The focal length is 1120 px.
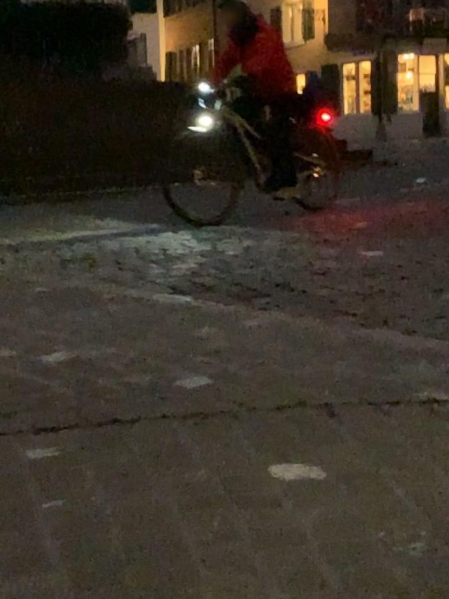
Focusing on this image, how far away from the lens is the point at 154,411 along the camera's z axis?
2824mm

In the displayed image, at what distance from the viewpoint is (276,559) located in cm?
174

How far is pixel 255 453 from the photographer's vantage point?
239cm

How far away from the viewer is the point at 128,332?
3.91 metres

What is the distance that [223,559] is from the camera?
174 centimetres

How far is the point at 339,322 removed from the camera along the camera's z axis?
156 inches

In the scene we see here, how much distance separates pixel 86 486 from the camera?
218 centimetres
